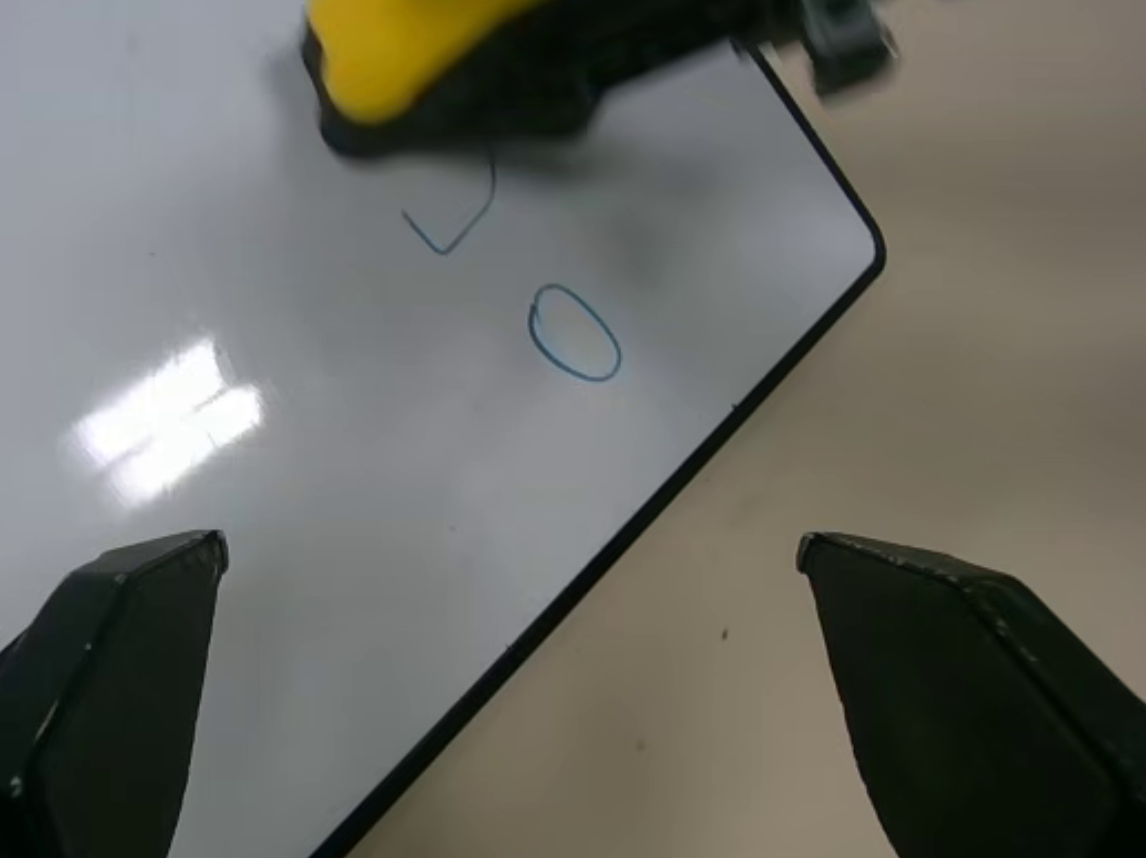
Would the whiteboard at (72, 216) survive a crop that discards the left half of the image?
no
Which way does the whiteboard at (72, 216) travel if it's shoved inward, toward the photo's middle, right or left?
right
